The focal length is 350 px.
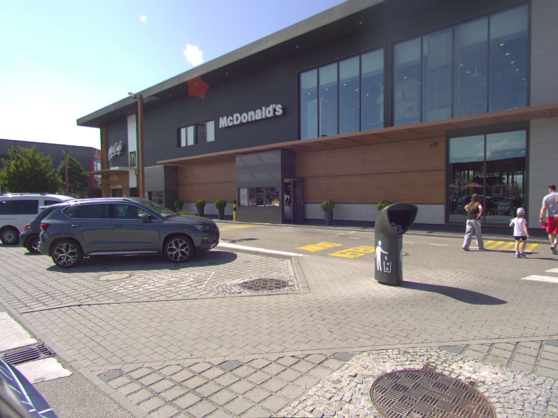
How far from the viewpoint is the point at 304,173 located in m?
18.2

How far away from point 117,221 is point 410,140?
11509 mm

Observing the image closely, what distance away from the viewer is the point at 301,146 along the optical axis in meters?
17.2

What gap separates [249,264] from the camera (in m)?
8.43

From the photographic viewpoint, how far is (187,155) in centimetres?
2571

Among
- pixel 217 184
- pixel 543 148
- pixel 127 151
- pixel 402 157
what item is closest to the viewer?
pixel 543 148

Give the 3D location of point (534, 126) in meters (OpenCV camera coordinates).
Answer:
(8.61, -2.72, 11.38)

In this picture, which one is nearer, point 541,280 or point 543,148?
point 541,280

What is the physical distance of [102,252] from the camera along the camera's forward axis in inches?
337

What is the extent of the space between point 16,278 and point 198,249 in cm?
386

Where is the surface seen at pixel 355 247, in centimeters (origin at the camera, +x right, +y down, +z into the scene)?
(245, 118, 1096)

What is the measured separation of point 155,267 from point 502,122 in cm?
1206

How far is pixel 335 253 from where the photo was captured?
9.98 metres

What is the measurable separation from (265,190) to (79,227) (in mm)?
11153

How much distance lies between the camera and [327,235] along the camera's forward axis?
46.0ft

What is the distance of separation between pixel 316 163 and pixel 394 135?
447 cm

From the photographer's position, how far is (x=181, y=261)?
28.1 ft

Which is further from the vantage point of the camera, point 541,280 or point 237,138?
point 237,138

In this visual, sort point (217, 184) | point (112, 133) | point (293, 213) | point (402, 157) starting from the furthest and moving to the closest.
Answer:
point (112, 133) > point (217, 184) > point (293, 213) > point (402, 157)

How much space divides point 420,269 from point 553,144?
8.08 metres

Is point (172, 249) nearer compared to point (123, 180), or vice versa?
point (172, 249)

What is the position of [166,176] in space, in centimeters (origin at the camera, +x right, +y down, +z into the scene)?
(-827, -237, 2607)

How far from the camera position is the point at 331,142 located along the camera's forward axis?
1594 cm
